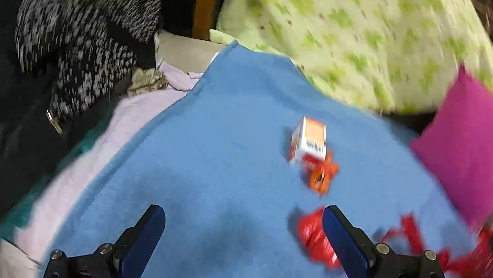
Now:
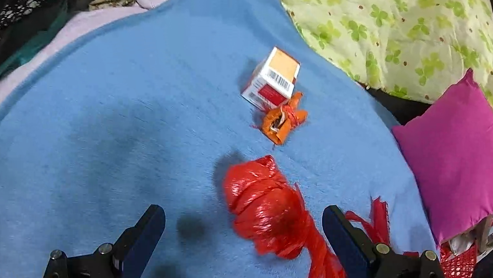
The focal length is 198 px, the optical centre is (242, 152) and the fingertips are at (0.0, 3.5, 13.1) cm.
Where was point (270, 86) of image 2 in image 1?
[310, 153]
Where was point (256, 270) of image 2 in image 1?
out of view
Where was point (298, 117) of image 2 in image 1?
[333, 169]
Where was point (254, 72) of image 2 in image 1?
[293, 141]
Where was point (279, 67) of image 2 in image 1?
[311, 135]
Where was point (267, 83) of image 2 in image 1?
[307, 151]
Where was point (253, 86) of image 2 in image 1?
[296, 155]
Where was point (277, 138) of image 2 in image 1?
[322, 189]
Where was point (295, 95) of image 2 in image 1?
[327, 153]
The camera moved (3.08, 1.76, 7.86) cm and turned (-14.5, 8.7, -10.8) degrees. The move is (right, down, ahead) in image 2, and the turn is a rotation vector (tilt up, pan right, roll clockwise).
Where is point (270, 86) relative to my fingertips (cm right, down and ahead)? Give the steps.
Match in image 1: (310, 153)
Lens distortion: too large to triangulate
Depth by eye ~ 21.7 cm
Right of the camera ~ 3.2 cm
Down from the camera ~ -7.5 cm
Offset = (right, down, depth) - fingertips = (3.2, -7.5, 21.7) - (0.0, 3.5, 13.1) = (3.2, -11.0, 8.6) cm
Between the fingers? no
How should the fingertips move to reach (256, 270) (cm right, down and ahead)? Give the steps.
Match in image 1: out of view, so can't triangulate
Depth by eye ~ 13.6 cm
Right of the camera ~ 1.1 cm
Down from the camera ~ 9.3 cm
Offset = (right, down, depth) - fingertips = (1.1, 9.3, 13.6) - (0.0, 3.5, 13.1) = (1.1, 5.8, 0.5) cm
Between the fingers? no
